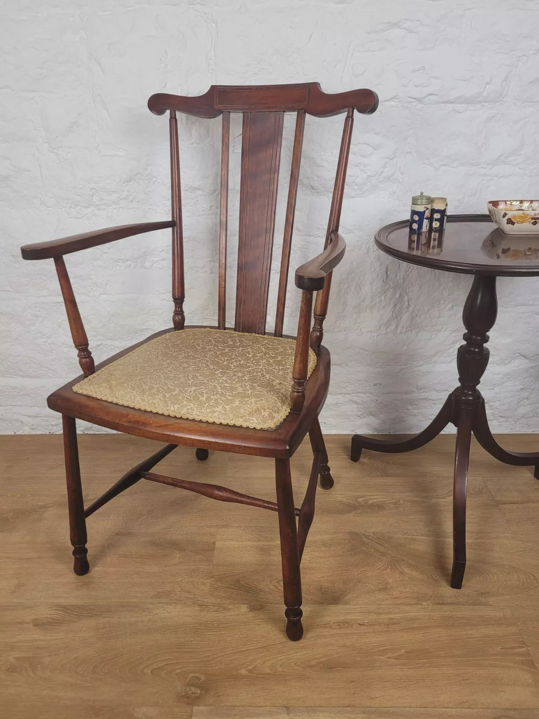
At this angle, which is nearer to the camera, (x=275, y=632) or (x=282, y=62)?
(x=275, y=632)

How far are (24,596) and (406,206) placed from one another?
151 centimetres

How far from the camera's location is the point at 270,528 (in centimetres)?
153

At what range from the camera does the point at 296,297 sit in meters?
1.83

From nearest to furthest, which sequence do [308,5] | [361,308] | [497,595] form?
[497,595]
[308,5]
[361,308]

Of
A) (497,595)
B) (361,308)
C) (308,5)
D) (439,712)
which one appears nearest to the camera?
(439,712)

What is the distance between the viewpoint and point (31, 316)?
189 cm

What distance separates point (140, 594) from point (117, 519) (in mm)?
309

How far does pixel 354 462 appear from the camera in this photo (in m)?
1.83

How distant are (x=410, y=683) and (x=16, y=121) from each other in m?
1.82

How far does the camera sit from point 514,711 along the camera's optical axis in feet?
3.40

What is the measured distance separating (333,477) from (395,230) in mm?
784

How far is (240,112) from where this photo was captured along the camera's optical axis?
149 cm

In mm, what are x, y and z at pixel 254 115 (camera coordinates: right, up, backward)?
(-38, 621, -1401)

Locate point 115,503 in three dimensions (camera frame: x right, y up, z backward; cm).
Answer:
(-46, -43, -164)

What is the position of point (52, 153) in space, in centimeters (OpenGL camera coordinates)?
(-67, 64, -170)

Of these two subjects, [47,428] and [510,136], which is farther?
[47,428]

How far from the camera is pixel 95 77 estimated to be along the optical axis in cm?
163

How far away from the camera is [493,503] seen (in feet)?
5.32

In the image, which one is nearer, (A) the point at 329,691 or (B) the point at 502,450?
(A) the point at 329,691

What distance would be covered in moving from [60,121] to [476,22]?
1.24 metres

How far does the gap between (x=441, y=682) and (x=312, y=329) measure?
2.59 ft

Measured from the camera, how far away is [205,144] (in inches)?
66.0
